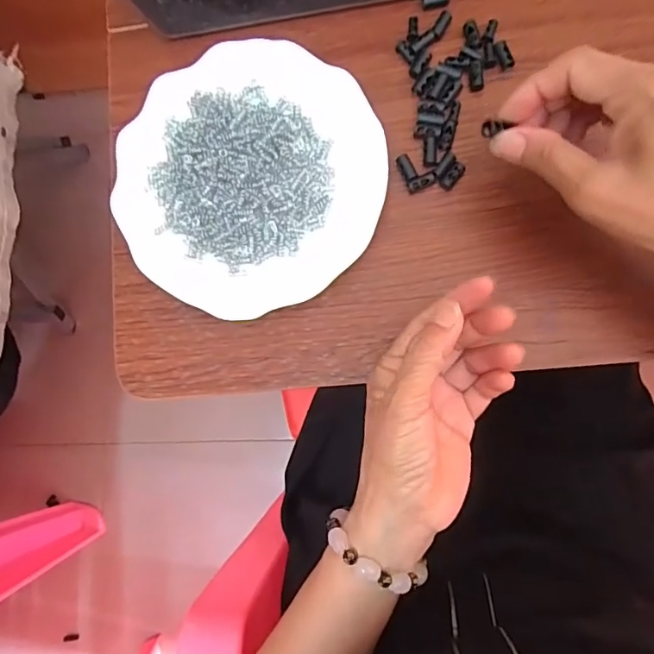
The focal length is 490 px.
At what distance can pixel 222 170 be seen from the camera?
1.127 ft

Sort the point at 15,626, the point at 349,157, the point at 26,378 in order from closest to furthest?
the point at 349,157, the point at 26,378, the point at 15,626

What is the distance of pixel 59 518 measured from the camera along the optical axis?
32.38 inches

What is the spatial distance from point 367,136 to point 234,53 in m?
0.116

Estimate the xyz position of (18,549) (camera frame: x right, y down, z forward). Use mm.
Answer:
(-451, 325, 716)

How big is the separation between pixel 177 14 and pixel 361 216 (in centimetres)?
20.1

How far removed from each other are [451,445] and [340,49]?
0.296m

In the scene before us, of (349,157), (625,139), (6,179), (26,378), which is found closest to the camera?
(625,139)

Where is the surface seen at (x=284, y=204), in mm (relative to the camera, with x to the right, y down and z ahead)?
(-30, -85, 340)

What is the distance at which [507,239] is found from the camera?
32.8 cm

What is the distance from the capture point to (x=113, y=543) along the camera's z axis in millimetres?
871

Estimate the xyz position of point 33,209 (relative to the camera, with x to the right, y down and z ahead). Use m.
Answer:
(-0.516, -0.207, 0.860)

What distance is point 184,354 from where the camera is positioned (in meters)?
0.351

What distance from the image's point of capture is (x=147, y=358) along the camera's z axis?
353 millimetres

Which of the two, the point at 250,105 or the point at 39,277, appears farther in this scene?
the point at 39,277

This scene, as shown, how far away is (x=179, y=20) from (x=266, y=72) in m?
0.078

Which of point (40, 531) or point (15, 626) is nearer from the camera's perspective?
point (40, 531)

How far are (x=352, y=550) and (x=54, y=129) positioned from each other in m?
1.096

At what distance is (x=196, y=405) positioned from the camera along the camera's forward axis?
983 millimetres

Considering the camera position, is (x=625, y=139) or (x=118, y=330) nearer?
(x=625, y=139)

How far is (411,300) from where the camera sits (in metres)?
0.342

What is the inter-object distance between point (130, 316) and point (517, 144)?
0.277m

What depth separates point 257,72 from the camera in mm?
348
